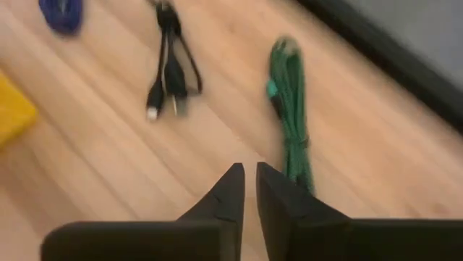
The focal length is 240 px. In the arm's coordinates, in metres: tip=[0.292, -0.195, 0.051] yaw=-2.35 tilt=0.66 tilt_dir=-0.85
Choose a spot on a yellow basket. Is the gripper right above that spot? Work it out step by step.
Yellow basket: pixel (17, 108)
Spot straight below the gripper: (239, 183)
Gap right in the image ≈ -0.163 m
Gap up in the image ≈ 0.053 m
Image right, in the arm's axes = (cos(yaw), sin(yaw)) = (cos(-2.35), sin(-2.35)) = (-0.703, -0.711)
Image up, in the arm's axes = (-sin(yaw), cos(yaw)) = (0.711, -0.703)
Move = gap right × image right + gap up × image up = -0.163 × (-0.703, -0.711) + 0.053 × (0.711, -0.703) = (0.152, 0.079) m
Target = tip + move = (0.292, -0.195) + (0.152, 0.079) = (0.444, -0.116) m
Length of the move = √(0.152² + 0.079²) = 0.171 m
Lined up (within 0.02 m)? 0.171 ≥ 0.02, so no
